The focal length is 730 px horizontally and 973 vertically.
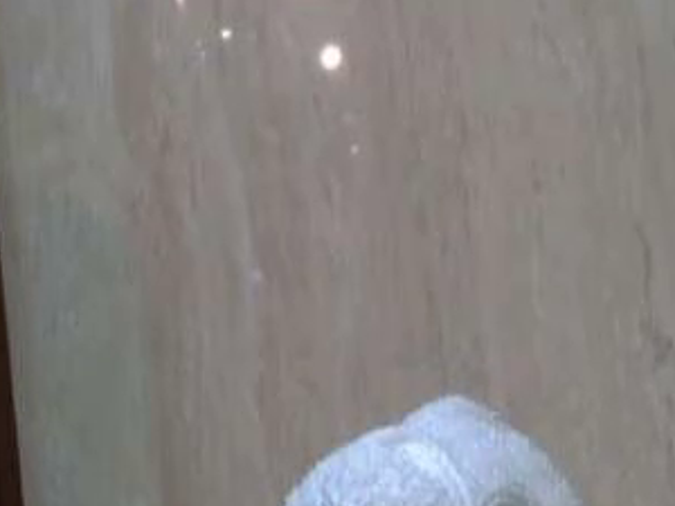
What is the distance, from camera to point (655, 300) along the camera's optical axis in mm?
380

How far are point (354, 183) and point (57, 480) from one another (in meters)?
0.203

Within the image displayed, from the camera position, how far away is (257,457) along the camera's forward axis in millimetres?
395

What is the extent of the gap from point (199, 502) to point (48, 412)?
0.301 feet

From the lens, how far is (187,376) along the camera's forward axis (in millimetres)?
402

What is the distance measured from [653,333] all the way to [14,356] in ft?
1.137

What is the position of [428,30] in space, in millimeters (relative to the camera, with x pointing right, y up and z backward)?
(51, 92, -402)

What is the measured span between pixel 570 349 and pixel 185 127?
0.228 meters

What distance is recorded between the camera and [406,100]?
0.401 m

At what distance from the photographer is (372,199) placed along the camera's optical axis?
0.399 metres

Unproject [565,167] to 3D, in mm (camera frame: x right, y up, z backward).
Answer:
(123, 35, -389)

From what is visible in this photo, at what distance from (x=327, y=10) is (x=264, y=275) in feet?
0.378

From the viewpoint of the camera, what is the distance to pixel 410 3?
40.4 centimetres

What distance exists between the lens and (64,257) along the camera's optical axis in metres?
0.413

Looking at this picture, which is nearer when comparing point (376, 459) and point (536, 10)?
point (376, 459)

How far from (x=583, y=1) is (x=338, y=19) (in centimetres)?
13.4

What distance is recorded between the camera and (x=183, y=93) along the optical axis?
1.356 ft

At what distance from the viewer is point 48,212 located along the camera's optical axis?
1.364 ft

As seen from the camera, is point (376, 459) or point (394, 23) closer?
point (376, 459)

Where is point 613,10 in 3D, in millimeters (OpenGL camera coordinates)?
(150, 99, -393)
